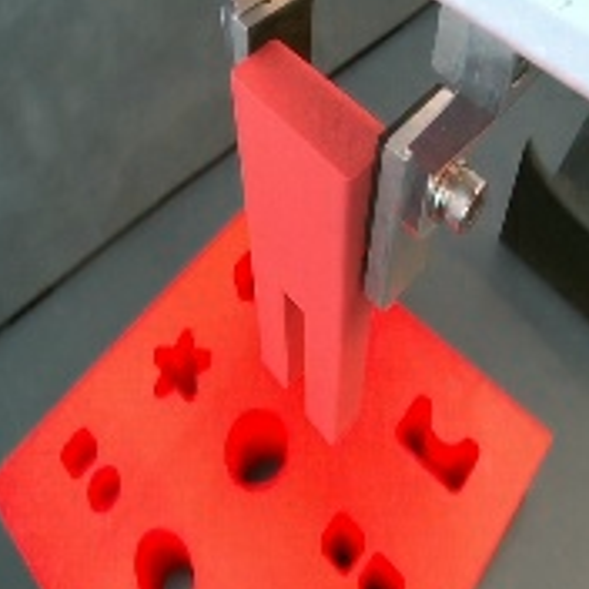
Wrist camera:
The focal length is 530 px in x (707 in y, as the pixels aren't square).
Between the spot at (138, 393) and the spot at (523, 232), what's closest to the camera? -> From the camera's viewpoint, the closer of the spot at (138, 393) and the spot at (523, 232) is the spot at (138, 393).
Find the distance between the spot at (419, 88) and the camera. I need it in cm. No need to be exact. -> The spot at (419, 88) sits 51 cm from the camera.
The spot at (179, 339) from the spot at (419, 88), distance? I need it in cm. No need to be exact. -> The distance separating the spot at (179, 339) and the spot at (419, 88) is roughly 31 cm.
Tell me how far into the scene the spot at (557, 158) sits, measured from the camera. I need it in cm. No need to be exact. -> The depth of the spot at (557, 158) is 46 cm.
